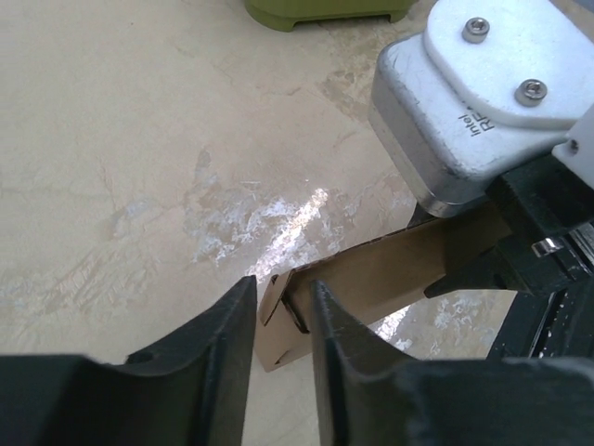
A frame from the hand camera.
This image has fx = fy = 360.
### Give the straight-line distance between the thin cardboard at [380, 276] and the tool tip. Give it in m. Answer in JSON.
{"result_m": 0.062}

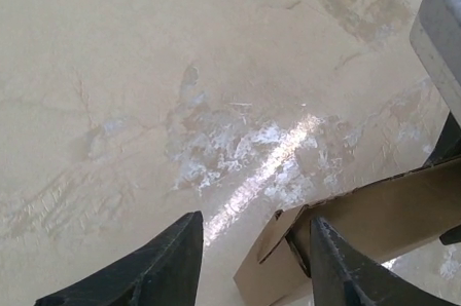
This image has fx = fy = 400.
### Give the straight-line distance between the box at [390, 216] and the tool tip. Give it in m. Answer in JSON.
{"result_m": 0.068}

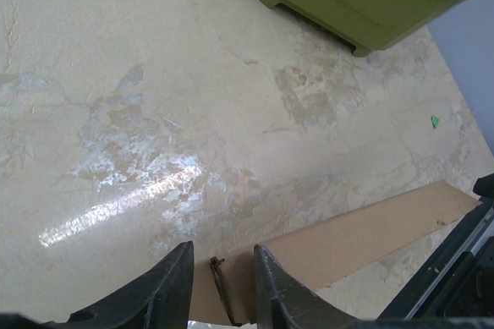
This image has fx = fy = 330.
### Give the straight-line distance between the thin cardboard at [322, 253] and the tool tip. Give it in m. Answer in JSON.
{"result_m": 0.054}

